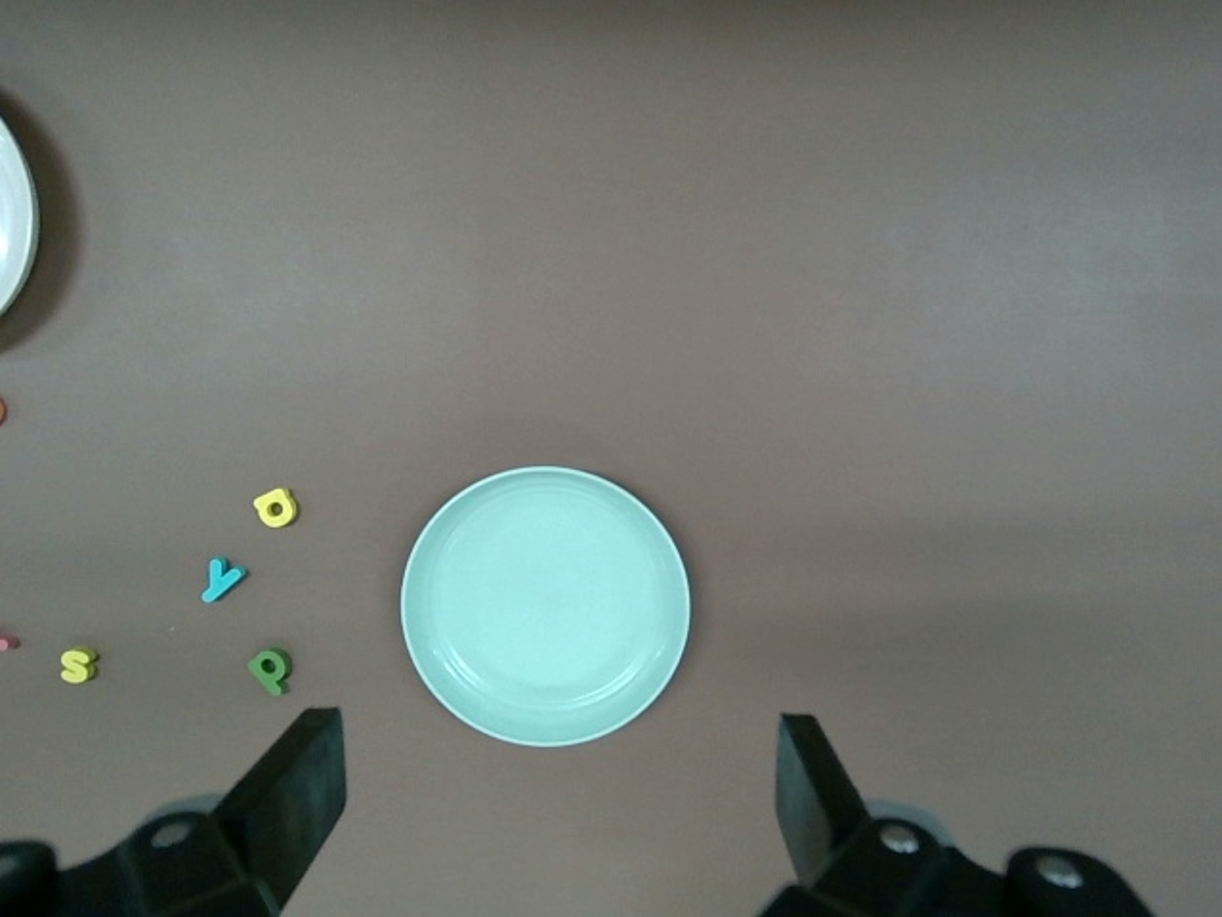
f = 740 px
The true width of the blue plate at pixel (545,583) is 19.7 centimeters.
